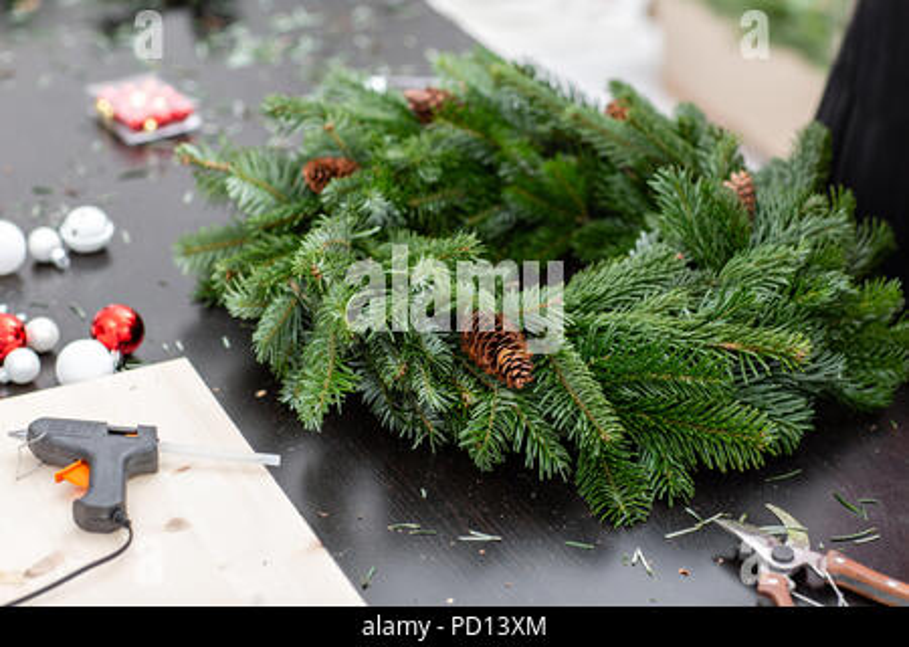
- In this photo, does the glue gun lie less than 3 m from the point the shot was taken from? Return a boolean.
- true
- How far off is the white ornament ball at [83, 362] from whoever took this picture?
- 1.34 m
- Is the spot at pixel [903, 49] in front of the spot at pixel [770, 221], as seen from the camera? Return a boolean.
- false
